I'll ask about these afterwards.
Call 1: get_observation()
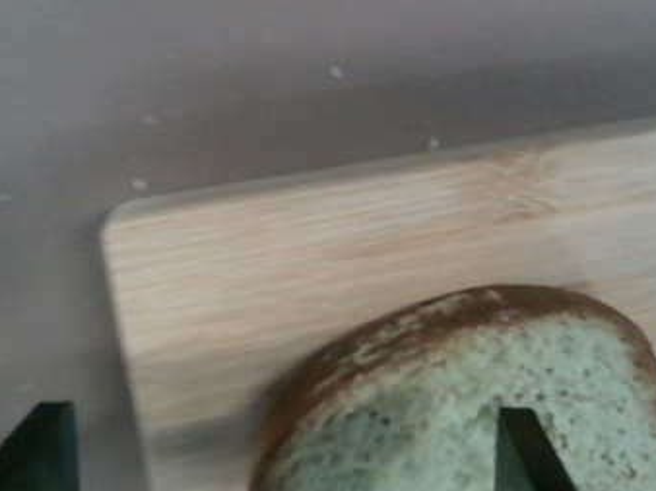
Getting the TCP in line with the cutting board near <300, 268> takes 0.001 metres right and 0.031 metres up.
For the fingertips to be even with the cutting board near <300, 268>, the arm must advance 0.018 metres.
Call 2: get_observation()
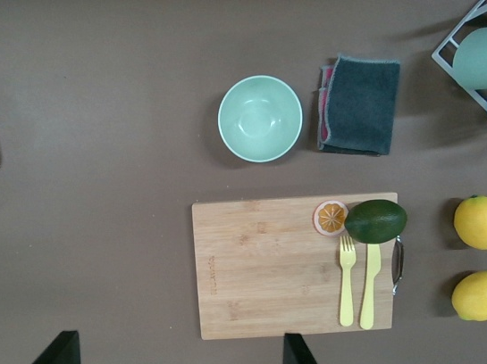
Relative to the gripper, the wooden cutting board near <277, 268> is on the right.
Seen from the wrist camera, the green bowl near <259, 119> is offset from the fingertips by 0.094 metres right.
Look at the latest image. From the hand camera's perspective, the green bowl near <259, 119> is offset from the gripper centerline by 0.164 metres up.
